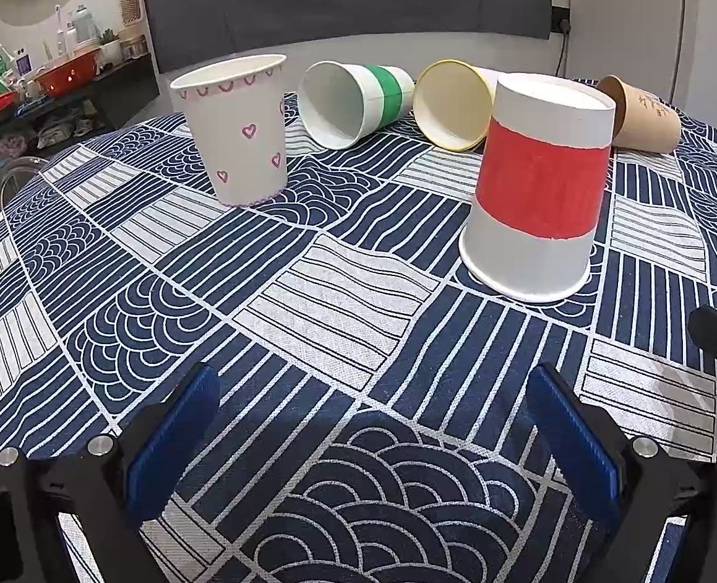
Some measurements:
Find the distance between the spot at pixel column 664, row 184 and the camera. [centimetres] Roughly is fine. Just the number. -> 23
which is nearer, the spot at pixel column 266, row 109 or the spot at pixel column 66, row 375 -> spot at pixel column 66, row 375
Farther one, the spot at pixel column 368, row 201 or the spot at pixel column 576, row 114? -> spot at pixel column 368, row 201
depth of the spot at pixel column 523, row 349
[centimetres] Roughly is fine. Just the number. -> 15
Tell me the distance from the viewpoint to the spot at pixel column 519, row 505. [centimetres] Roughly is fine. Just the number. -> 10
